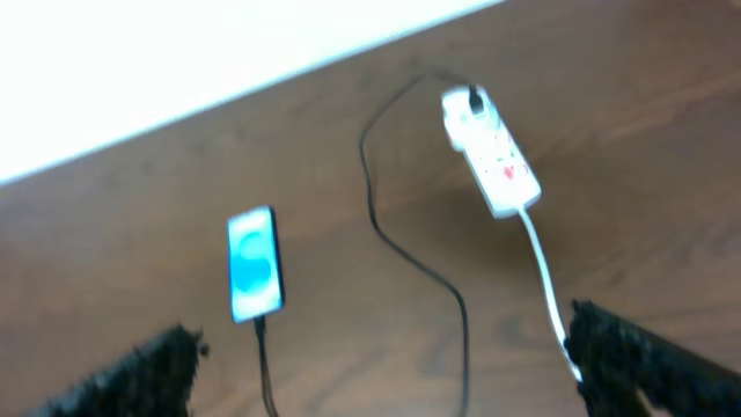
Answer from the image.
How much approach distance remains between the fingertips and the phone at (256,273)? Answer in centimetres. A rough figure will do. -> Estimated 36 cm.
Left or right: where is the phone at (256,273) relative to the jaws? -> Left, that's it.
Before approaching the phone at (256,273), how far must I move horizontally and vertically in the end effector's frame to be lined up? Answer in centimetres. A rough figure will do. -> Move 15 cm to the left and 22 cm down.
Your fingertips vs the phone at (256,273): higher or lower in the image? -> In the image, the fingertips appear lower than the phone at (256,273).
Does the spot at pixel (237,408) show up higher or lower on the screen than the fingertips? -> In the image, the spot at pixel (237,408) appears lower than the fingertips.
